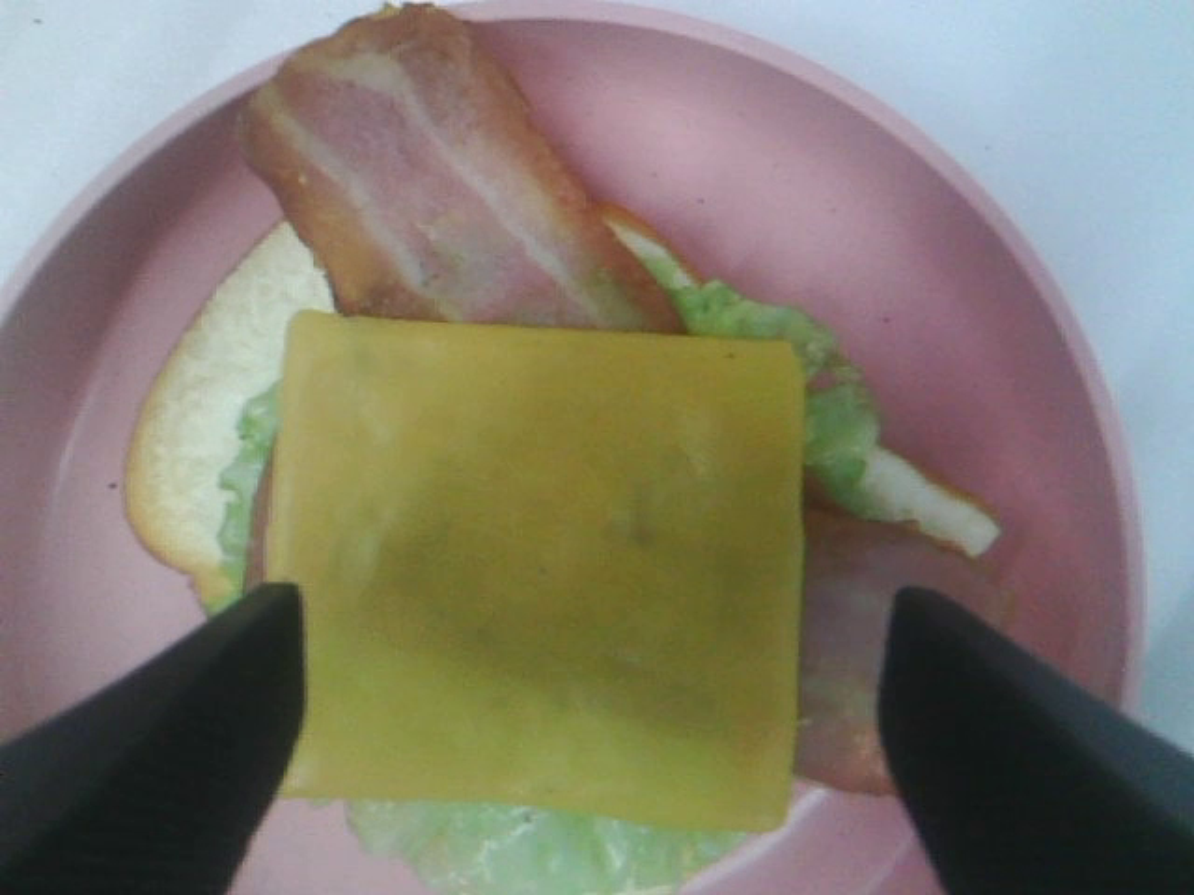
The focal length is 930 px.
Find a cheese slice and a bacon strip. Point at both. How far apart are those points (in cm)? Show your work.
Cheese slice: pixel (536, 526), depth ≈ 14.6 cm
Bacon strip: pixel (396, 144), depth ≈ 14.9 cm
Offset in the image plane ≈ 6.5 cm
Depth offset = 14.9 − 14.6 = 0.3 cm
Total distance = √(offset in the image plane² + depth offset²) = √(6.5² + 0.3²) = 6.5 cm
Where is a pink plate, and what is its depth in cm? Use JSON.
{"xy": [780, 178], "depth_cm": 17.5}
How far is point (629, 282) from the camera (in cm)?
15.4
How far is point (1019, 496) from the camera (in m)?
0.173
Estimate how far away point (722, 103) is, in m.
0.167
